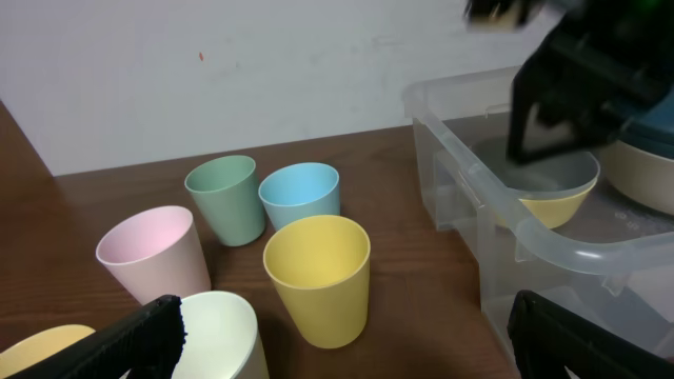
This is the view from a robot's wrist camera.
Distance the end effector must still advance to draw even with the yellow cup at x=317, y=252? 0.162 m
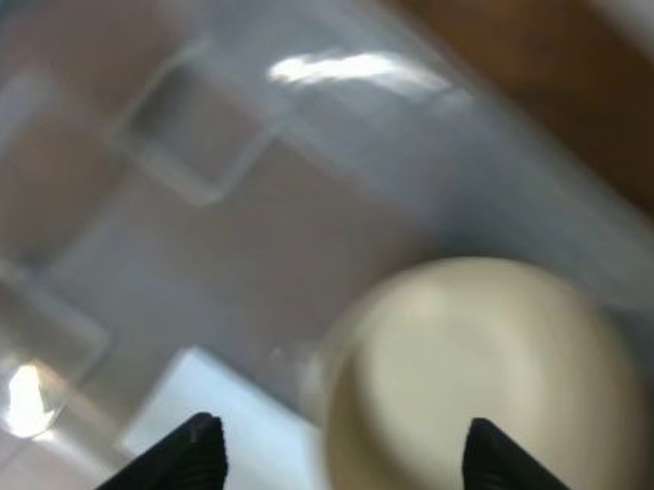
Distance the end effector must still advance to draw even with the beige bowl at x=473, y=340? 0.196 m
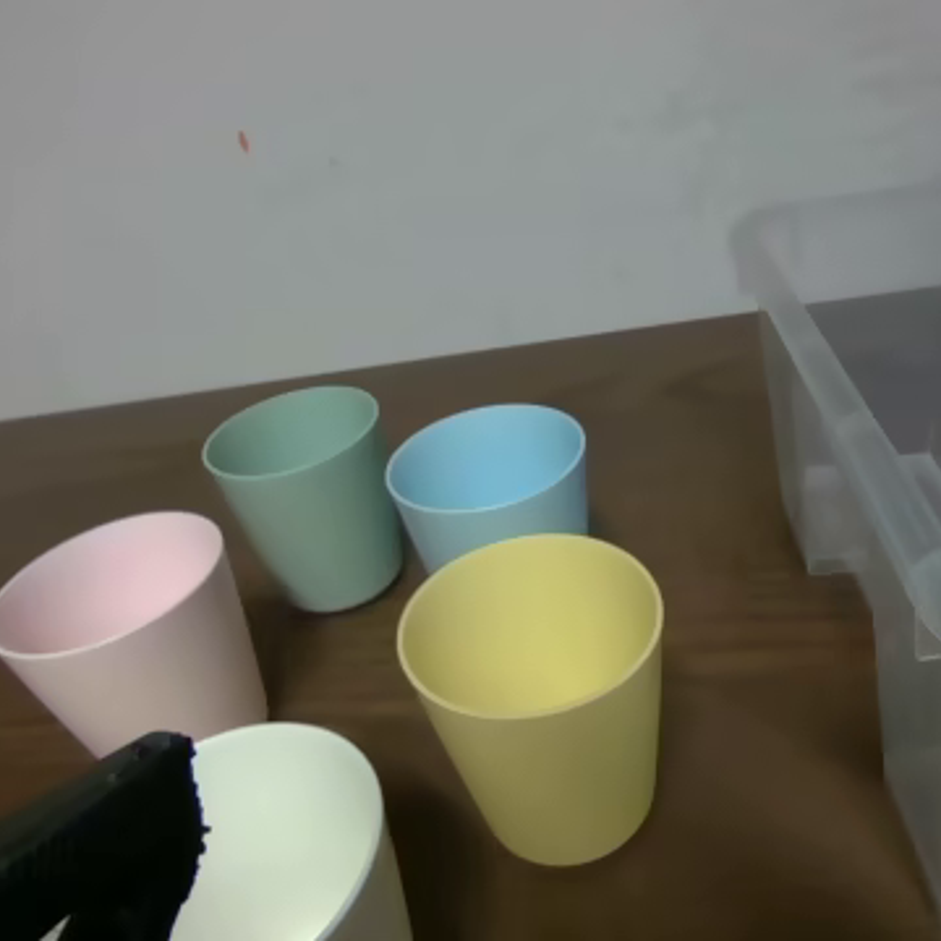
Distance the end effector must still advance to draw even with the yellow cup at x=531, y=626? 0.162 m
